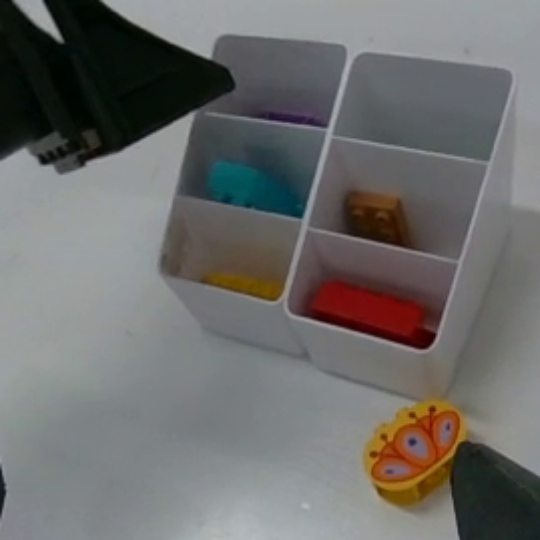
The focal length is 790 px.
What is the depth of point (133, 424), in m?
0.54
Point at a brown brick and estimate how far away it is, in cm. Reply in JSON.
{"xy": [378, 211], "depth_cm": 48.2}
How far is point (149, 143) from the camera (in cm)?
66.4
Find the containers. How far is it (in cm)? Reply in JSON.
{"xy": [398, 366], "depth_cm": 45.4}
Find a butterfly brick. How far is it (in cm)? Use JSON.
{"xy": [414, 450], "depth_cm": 44.2}
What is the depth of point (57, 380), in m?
0.58
